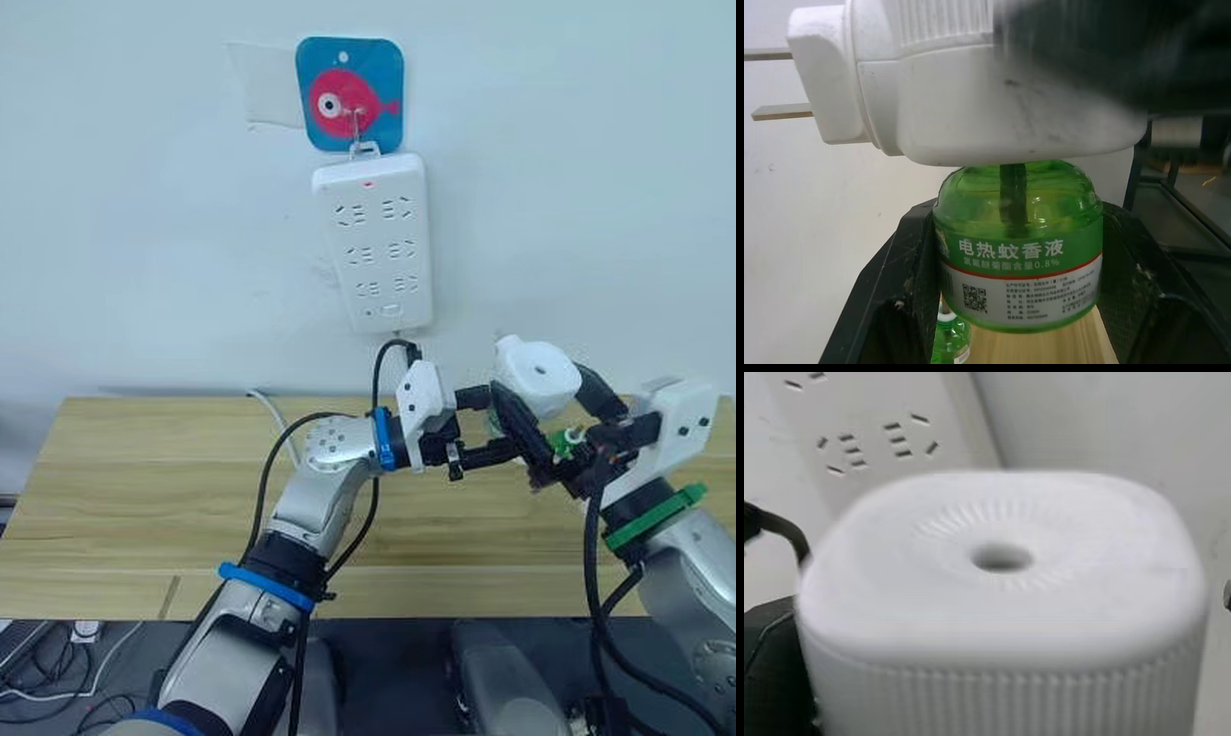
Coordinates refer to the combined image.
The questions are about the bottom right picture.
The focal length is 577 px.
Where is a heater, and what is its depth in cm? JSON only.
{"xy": [1004, 633], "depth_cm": 6.6}
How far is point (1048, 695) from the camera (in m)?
0.064
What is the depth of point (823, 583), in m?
0.078
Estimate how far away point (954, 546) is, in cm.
8.7
